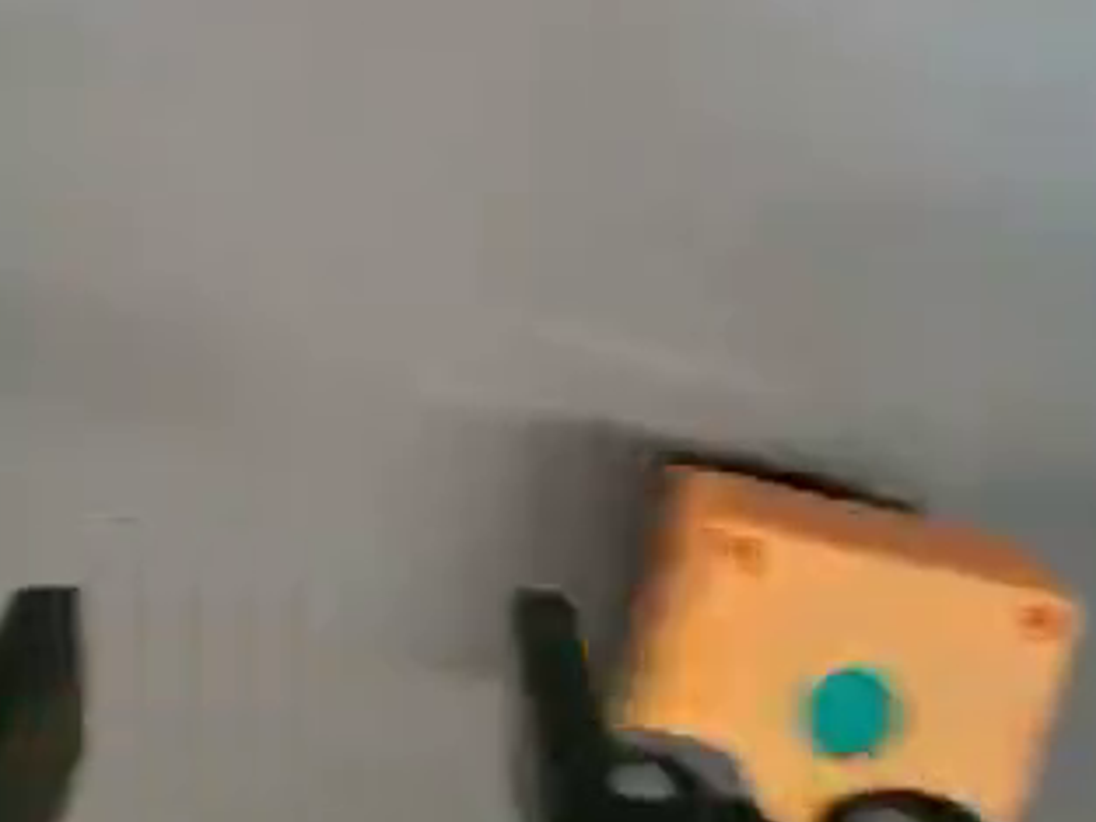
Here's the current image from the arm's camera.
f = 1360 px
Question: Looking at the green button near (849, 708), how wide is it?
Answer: Approximately 0.8 in.

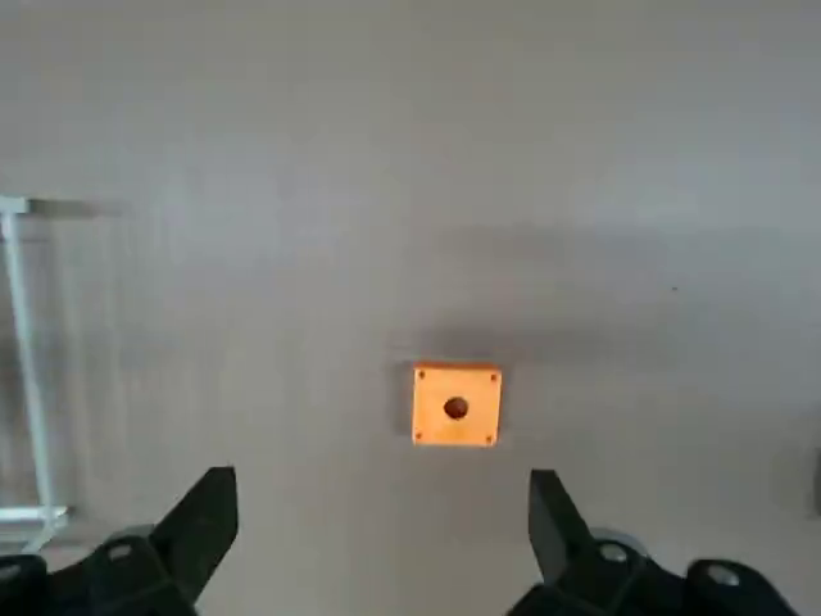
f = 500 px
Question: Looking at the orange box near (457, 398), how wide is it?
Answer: Approximately 3.1 in.

